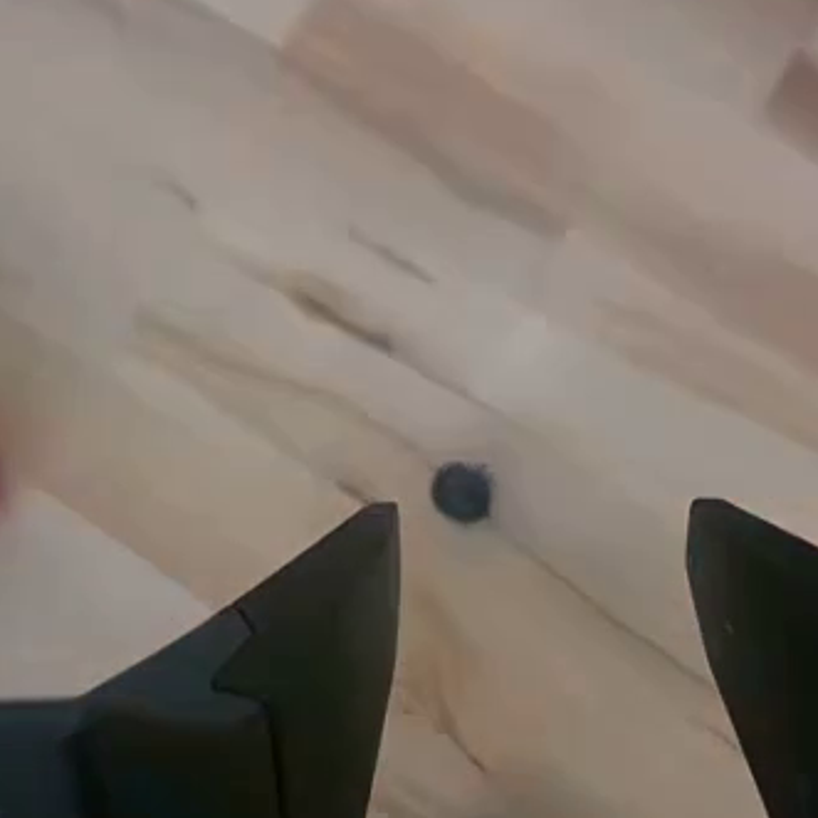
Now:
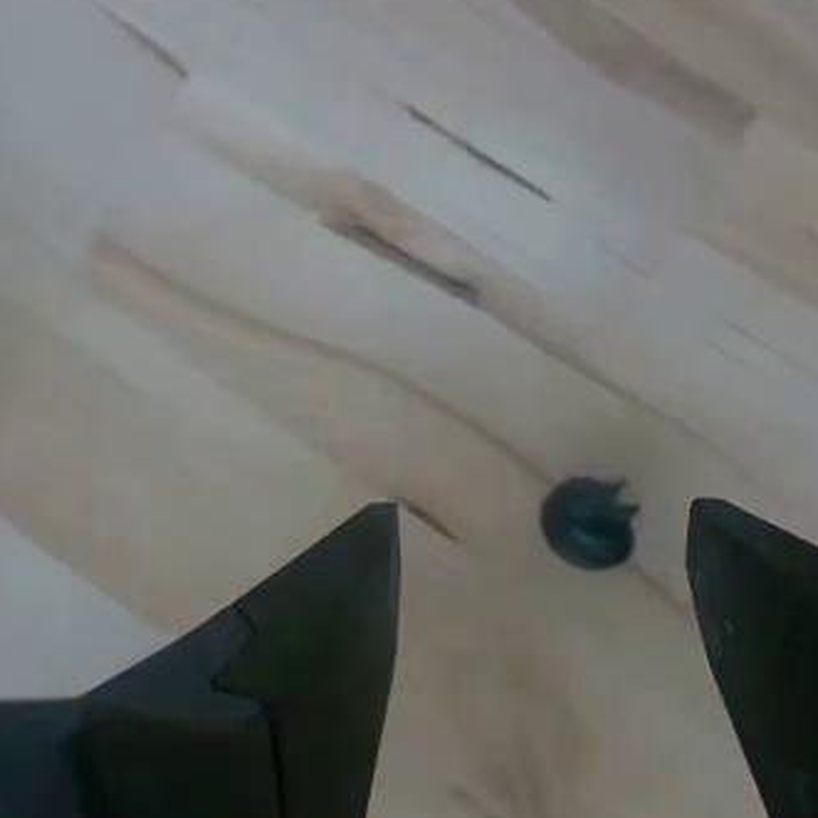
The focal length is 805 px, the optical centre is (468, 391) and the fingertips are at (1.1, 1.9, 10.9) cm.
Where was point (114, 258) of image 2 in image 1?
[151, 329]
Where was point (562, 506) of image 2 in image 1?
[444, 482]
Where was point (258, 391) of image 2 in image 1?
[244, 414]
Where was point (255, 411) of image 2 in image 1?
[243, 427]
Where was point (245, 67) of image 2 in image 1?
[239, 203]
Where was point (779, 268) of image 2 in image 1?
[589, 325]
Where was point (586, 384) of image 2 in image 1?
[463, 402]
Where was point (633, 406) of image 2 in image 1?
[495, 417]
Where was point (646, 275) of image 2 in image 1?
[501, 331]
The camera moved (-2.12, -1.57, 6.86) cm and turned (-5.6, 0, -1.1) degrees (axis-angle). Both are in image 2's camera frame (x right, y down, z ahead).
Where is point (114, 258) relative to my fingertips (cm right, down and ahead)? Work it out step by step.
Match in image 1: (151, 329)
Lens distortion: small
Corrected for the turn = (151, 329) rotated by (5.6, 0, 1.1) degrees = (149, 243)
Disparity in x = 149 - 114 = 35 px
Pixels from centre = 149 - 468 = -319 px
Depth = (focal length * move right - pixels from centre * move ahead) / disparity = (805 * (-2.12) - (-319) * 6.86) / 35 = (-1706.6 - (-2188.34)) / 35 = 481.74 / 35 = 13.8 cm
Right of the camera = (x - centre x) * depth / focal length = (114 - 468) * 13.8 / 805 = -6.1 cm
Down from the camera = (y - centre y) * depth / focal length = (258 - 391) * 13.8 / 805 = -2.3 cm
From the fingertips = (right, down, depth) - fingertips = (-6.1, -2.3, 13.8) - (1.1, 1.9, 10.9) = (-7.2, -4.2, 2.9) cm
Between the fingers? no
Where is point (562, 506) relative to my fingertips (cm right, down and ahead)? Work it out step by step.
Match in image 1: (444, 482)
Lens distortion: small
Corrected for the turn = (444, 482) rotated by (5.6, 0, 1.1) degrees = (443, 402)
Disparity in x = 443 - 562 = -119 px
Pixels from centre = 443 - 468 = -25 px
Depth = (focal length * move right - pixels from centre * move ahead) / disparity = (805 * (-2.12) - (-25) * 6.86) / (-119) = (-1706.6 - (-171.5)) / (-119) = -1535.1 / (-119) = 12.9 cm
Right of the camera = (x - centre x) * depth / focal length = (562 - 468) * 12.9 / 805 = 1.5 cm
Down from the camera = (y - centre y) * depth / focal length = (506 - 391) * 12.9 / 805 = 1.8 cm
From the fingertips = (right, down, depth) - fingertips = (1.5, 1.8, 12.9) - (1.1, 1.9, 10.9) = (0.4, -0.1, 2.0) cm
Between the fingers? no
